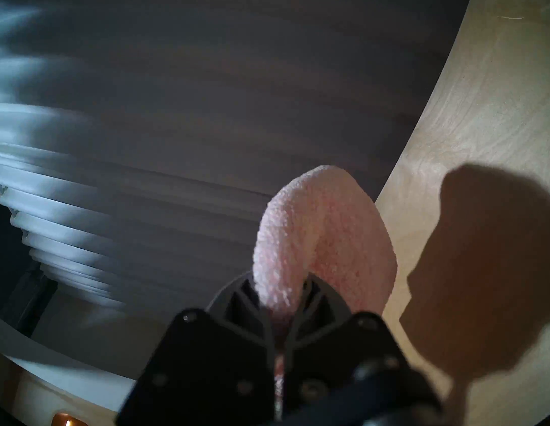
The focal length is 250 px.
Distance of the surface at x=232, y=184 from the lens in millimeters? 1066
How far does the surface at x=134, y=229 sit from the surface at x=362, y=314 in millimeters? 1506
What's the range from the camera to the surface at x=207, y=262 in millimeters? 1453
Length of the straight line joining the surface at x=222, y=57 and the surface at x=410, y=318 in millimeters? 831
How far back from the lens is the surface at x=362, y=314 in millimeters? 77
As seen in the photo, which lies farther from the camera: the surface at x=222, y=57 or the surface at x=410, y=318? surface at x=222, y=57
